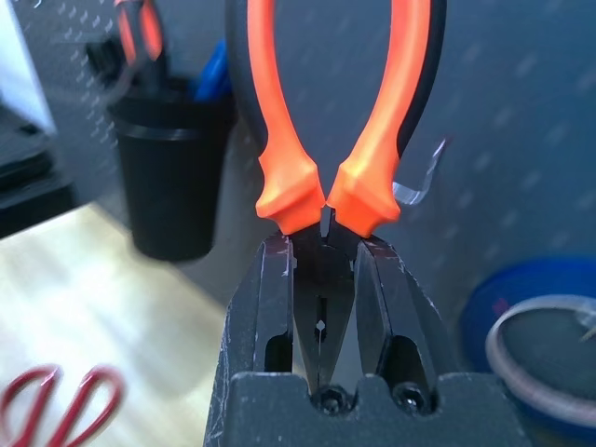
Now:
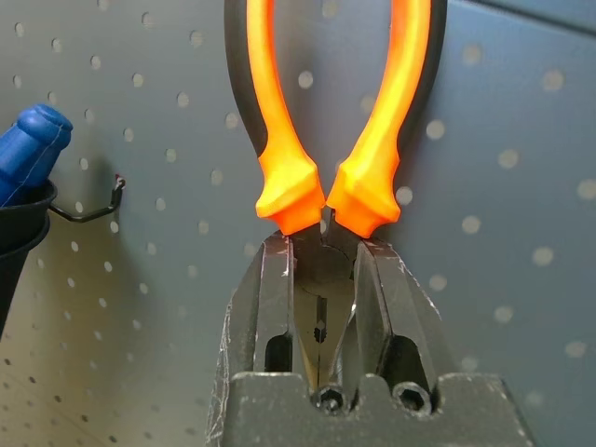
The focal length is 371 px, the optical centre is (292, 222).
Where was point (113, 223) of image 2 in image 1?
hidden
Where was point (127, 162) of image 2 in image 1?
hidden
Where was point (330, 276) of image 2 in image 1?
moved
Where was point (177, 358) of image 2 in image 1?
hidden
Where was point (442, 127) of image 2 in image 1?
[481, 0]
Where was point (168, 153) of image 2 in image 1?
[291, 62]
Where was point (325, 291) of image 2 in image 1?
moved
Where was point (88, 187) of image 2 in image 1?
hidden
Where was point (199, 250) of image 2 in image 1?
[318, 130]
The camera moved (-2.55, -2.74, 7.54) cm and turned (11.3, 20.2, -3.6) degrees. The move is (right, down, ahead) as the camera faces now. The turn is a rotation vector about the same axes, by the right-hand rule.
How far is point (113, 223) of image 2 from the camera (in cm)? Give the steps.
In image 1: hidden, so can't triangulate
Depth ≈ 19.1 cm
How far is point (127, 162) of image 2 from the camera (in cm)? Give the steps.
In image 1: hidden, so can't triangulate
Depth ≈ 17.8 cm
